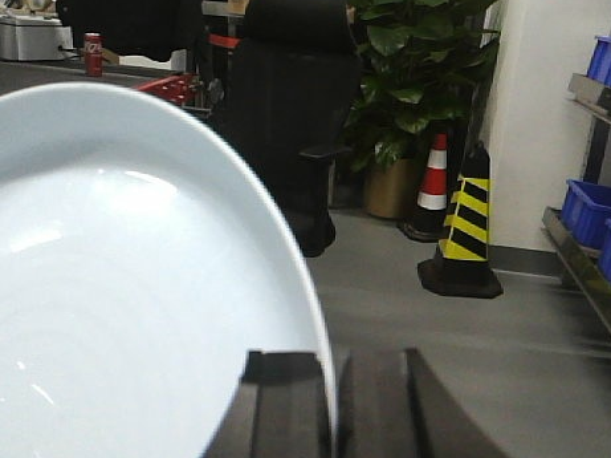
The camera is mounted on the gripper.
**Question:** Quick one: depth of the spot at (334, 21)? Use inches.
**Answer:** 78.8 in

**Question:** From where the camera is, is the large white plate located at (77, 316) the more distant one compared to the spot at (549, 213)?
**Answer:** no

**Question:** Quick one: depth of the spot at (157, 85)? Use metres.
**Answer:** 2.242 m

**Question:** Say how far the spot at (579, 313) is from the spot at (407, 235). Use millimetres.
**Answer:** 863 mm

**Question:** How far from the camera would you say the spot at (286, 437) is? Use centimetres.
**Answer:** 8.9 cm

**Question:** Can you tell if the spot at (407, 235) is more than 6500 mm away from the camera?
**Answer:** no

